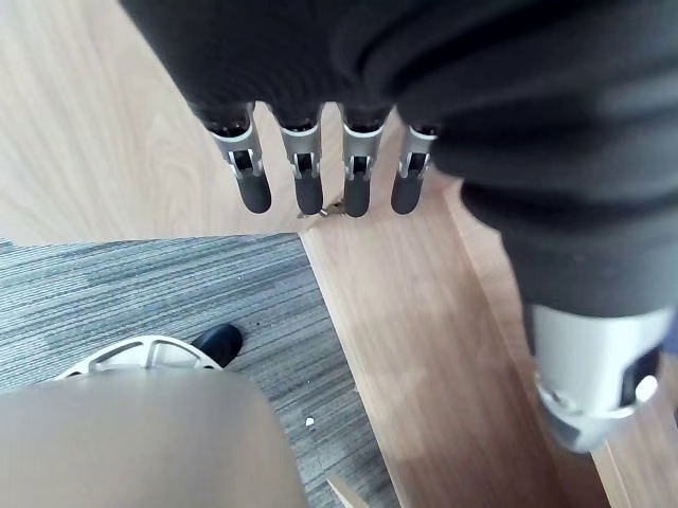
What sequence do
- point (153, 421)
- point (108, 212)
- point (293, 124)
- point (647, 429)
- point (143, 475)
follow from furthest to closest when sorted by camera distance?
point (108, 212), point (647, 429), point (153, 421), point (143, 475), point (293, 124)

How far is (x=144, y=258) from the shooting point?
554mm

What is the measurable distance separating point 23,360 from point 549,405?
2.166ft

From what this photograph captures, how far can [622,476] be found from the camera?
0.805ft

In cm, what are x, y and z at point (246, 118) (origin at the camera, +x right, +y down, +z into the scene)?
(-3.1, -4.4, 9.7)

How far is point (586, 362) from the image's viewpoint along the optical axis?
0.054 m

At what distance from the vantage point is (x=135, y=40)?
181 mm

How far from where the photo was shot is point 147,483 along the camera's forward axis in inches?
4.74

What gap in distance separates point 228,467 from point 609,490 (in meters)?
0.311

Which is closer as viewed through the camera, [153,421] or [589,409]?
[589,409]

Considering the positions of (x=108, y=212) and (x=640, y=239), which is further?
(x=108, y=212)

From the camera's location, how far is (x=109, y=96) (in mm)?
216

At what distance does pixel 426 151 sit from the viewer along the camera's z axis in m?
0.118

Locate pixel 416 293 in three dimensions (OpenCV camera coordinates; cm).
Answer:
(14.2, 6.1, 66.8)

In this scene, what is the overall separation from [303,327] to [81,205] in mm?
396

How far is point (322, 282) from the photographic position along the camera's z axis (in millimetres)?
641

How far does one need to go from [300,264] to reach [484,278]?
413 millimetres

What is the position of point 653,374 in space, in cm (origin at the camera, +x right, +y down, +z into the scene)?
(5.1, 1.8, 5.4)

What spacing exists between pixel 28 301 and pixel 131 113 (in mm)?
440

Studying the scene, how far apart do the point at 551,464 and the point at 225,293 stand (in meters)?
0.776

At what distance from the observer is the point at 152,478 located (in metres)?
0.122

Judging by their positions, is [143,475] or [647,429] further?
[647,429]

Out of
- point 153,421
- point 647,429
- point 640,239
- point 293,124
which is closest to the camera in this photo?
point 640,239
